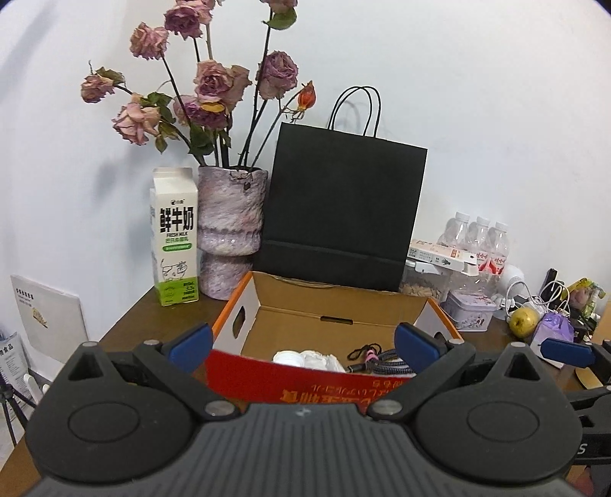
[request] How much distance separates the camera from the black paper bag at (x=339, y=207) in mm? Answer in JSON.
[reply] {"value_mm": 469}
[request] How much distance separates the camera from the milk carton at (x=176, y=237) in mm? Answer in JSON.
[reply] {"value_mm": 435}
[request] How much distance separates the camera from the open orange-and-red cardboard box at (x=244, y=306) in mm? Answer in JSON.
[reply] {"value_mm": 421}
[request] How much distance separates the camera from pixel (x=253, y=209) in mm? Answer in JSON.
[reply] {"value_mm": 477}
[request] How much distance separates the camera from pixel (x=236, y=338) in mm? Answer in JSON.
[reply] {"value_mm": 367}
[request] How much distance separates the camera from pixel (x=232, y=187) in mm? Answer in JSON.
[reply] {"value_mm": 442}
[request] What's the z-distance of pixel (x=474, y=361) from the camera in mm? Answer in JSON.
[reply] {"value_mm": 82}
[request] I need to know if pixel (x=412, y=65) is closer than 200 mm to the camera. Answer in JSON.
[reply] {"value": false}
